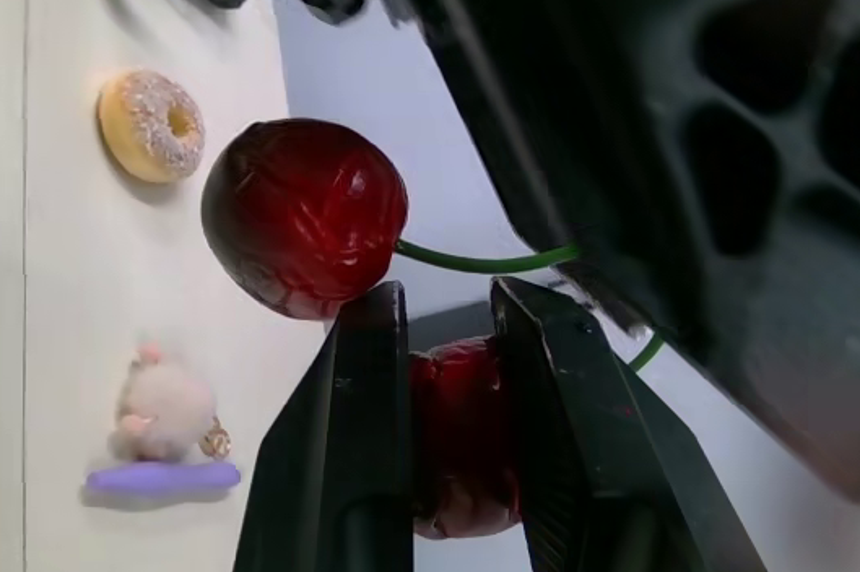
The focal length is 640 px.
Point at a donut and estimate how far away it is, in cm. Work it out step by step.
Pixel: (152, 122)
Edges: (136, 70), (168, 183)
Size in pixels = √((168 - 136)² + (183 - 70)²) = 117 px
Actual size ≈ 7.2 cm
Distance = focal length · actual size / size in pixels = 640 · 7.2 / 117 = 39.4 cm
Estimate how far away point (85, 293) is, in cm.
33.6
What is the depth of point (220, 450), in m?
0.396
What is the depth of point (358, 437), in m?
0.063
